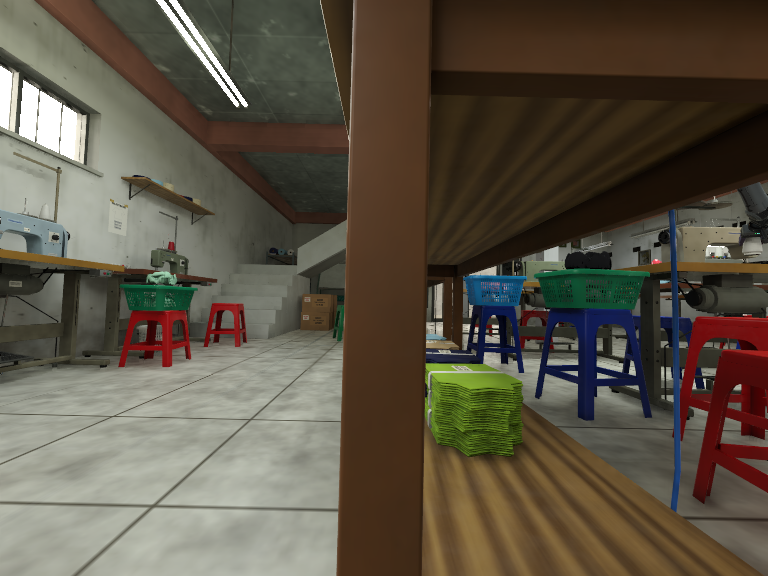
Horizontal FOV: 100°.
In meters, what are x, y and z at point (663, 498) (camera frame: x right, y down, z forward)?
(0.777, 0.585, 0.898)

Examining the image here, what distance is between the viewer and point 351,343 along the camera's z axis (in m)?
0.192

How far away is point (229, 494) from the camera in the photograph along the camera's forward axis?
0.868 m

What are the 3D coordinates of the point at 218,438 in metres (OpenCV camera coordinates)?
(-0.621, 0.565, 1.213)

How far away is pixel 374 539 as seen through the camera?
18.7cm

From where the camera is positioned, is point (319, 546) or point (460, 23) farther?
point (319, 546)

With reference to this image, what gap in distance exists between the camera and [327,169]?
5.992 meters

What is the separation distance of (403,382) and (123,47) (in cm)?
436.2

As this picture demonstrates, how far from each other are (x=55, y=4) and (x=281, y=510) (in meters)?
3.762

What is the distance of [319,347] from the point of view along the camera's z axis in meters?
3.636

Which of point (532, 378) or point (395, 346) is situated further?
point (532, 378)

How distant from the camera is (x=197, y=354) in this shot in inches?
117.95

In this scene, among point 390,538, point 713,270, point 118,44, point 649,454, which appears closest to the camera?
point 390,538

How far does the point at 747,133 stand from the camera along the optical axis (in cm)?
37.8

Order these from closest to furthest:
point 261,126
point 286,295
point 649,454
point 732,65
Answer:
1. point 732,65
2. point 649,454
3. point 261,126
4. point 286,295

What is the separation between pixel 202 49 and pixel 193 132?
2284mm

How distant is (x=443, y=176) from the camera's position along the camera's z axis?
1.869ft

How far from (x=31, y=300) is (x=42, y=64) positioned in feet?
5.736

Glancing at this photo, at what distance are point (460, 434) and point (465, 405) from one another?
68 mm

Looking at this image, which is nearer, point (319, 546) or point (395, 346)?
point (395, 346)

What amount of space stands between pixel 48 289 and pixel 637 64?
11.671 ft

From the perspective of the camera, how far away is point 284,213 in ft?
26.038

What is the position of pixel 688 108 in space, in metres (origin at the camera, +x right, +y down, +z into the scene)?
(0.339, -0.200, 0.360)
